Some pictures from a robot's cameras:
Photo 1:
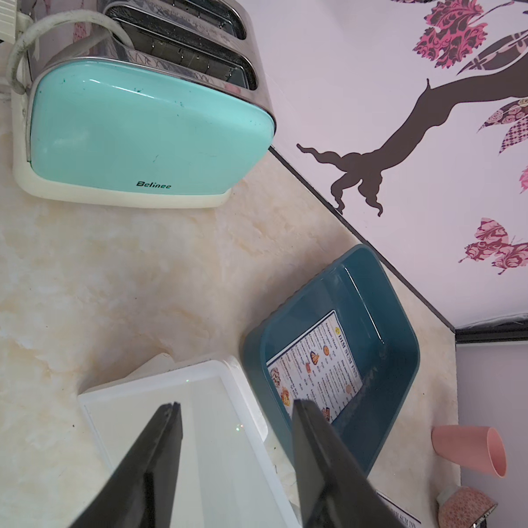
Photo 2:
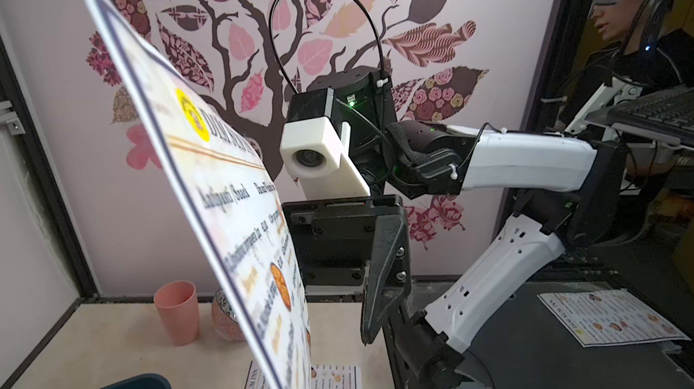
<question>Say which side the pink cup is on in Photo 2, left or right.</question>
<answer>left</answer>
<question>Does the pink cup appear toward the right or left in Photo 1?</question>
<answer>right</answer>
